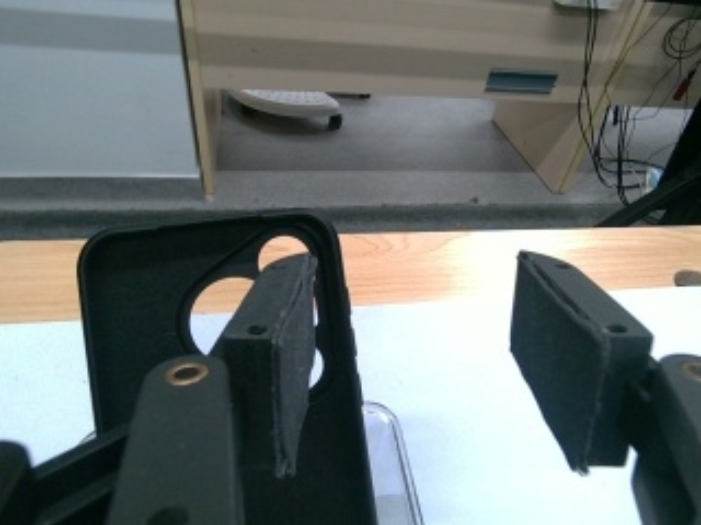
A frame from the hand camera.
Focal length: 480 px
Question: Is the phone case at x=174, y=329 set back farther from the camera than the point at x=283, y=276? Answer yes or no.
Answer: yes

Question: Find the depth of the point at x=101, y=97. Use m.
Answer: about 1.180 m

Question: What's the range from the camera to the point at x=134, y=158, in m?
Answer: about 1.306 m

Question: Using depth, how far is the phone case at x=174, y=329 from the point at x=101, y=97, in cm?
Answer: about 124.3 cm

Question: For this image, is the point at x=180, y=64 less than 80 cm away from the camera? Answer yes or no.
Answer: no

